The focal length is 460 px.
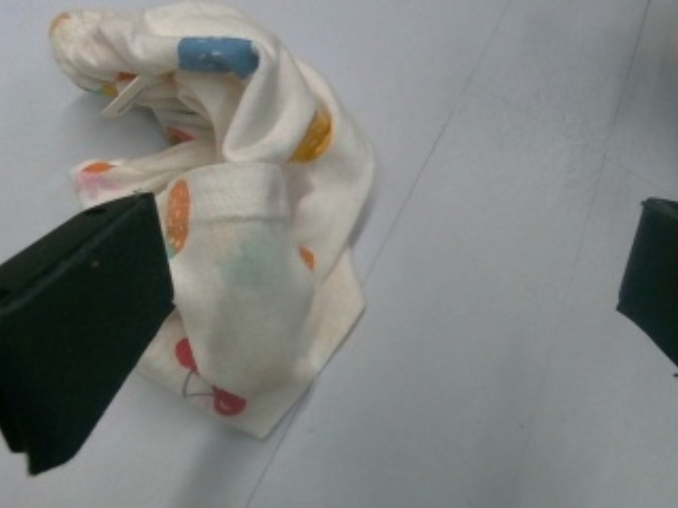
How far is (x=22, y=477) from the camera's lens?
0.512ft

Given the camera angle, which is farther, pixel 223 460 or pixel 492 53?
pixel 492 53

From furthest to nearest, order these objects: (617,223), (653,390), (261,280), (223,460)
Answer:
(617,223) > (653,390) > (223,460) > (261,280)

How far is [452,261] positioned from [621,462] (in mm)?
113

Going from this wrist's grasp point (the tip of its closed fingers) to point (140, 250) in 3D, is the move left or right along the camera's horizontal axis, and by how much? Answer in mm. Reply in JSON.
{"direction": "left", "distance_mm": 45}

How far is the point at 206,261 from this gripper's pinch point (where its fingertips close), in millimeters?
59

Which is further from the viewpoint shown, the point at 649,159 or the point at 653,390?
the point at 649,159

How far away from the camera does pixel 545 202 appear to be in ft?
0.787

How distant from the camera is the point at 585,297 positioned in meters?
0.221

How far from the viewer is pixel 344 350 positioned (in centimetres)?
19.1

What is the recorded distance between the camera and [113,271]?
7.4 centimetres

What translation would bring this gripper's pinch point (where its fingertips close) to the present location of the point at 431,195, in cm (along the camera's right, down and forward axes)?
(3.6, -2.5, 12.1)

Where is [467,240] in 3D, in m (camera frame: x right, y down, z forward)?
(0.063, -0.007, 0.222)

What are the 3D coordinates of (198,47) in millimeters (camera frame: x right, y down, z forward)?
(-46, -68, 153)

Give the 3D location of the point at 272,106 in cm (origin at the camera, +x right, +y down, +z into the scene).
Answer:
(-2.3, -5.2, 16.3)

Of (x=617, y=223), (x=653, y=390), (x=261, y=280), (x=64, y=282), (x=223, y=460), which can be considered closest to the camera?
(x=64, y=282)

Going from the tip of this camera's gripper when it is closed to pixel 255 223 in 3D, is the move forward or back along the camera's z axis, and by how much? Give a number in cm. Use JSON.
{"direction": "forward", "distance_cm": 3.0}

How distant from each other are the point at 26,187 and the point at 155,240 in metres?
0.150

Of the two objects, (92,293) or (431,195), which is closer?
(92,293)

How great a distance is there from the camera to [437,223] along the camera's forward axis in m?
0.223

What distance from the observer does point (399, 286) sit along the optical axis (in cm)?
20.6

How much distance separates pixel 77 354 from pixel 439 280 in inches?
6.55

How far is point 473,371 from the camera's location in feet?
0.643

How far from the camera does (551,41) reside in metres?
0.293

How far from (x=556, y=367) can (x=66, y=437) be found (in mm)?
196

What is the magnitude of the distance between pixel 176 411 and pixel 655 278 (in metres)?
0.158

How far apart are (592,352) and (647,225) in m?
0.154
